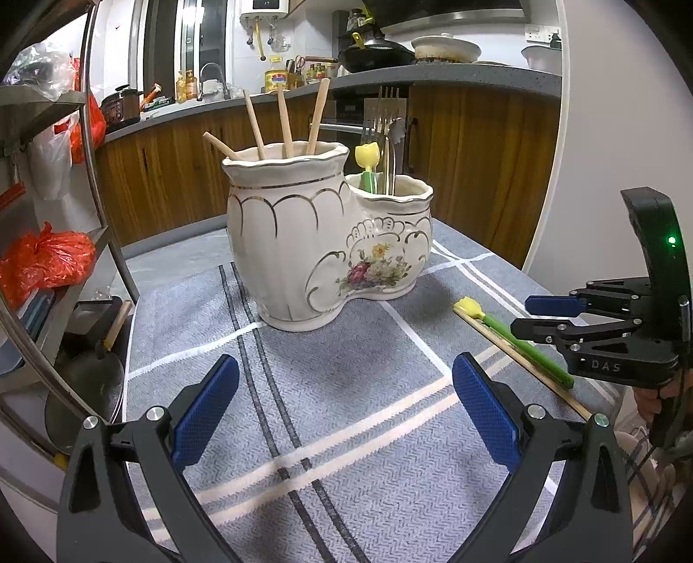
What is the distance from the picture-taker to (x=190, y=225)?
1.410m

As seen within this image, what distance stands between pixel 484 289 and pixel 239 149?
4.963 ft

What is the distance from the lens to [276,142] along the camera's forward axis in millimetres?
1398

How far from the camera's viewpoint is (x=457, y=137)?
46.9cm

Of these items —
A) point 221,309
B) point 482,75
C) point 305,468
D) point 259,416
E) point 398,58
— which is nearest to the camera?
point 305,468

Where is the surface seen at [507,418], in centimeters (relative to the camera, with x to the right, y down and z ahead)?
(5.1, 4.2, 6.3)

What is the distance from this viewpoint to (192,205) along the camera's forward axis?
1.351 m

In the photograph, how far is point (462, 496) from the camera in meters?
0.102

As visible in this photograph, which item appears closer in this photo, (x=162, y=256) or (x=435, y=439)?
(x=435, y=439)

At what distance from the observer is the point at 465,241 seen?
0.338 m

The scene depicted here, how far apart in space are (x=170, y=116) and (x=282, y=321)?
149.8 centimetres

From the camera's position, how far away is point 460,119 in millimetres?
440

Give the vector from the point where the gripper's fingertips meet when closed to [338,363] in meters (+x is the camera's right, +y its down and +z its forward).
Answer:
(-0.003, 0.022, 0.055)

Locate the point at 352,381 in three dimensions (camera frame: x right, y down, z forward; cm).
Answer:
(0.7, 6.6, 17.4)

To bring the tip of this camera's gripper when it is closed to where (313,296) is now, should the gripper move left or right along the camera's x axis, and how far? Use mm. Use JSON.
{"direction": "left", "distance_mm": 20}

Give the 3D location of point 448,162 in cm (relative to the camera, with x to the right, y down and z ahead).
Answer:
(23.6, -27.2, 52.0)

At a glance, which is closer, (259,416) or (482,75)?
(259,416)

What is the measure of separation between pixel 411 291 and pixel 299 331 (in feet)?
0.379

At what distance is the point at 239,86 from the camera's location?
1.465 metres

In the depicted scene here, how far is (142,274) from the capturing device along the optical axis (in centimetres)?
115.3

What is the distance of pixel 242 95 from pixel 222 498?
6.920 ft

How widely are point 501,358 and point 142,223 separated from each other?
173.1 centimetres

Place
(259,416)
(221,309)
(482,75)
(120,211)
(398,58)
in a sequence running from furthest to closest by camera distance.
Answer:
1. (120,211)
2. (398,58)
3. (482,75)
4. (221,309)
5. (259,416)

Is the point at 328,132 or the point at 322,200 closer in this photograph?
the point at 322,200

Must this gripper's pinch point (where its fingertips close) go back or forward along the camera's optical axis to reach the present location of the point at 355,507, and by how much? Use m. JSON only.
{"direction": "back", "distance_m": 0.027}

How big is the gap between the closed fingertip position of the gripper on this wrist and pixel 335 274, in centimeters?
6.5

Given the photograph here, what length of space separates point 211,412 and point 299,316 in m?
0.119
